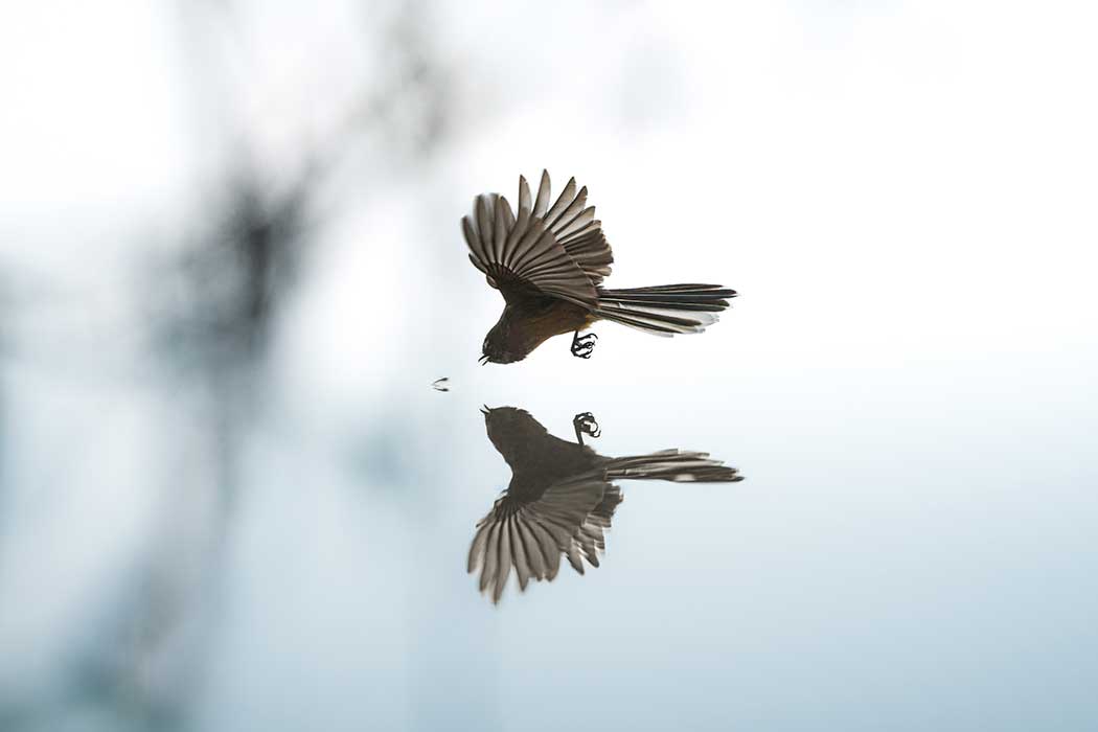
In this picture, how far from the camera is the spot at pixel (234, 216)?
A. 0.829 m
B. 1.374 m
A

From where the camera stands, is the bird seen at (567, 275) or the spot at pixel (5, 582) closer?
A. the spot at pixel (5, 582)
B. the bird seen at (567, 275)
A

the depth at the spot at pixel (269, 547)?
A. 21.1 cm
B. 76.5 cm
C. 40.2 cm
B

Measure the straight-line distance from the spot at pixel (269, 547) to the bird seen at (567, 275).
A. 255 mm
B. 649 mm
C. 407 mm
A

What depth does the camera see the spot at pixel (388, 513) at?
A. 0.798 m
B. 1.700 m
A

